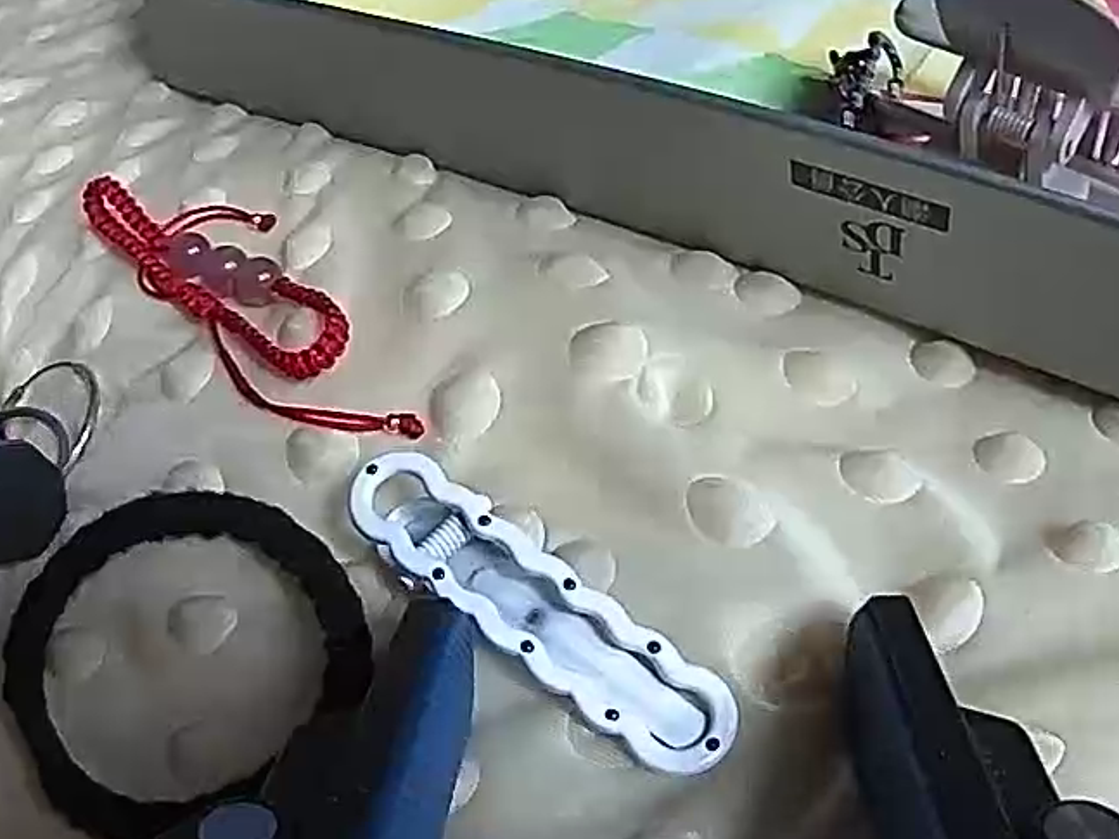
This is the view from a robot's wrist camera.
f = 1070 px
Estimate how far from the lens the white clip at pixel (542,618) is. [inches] The camera is 4.8 inches from the white clip at pixel (542,618).
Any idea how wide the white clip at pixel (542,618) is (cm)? Just about 1.3 centimeters.
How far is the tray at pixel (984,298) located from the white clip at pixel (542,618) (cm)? Estimated: 7.4 centimeters.
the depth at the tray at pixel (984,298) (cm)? Approximately 14.4 centimeters.
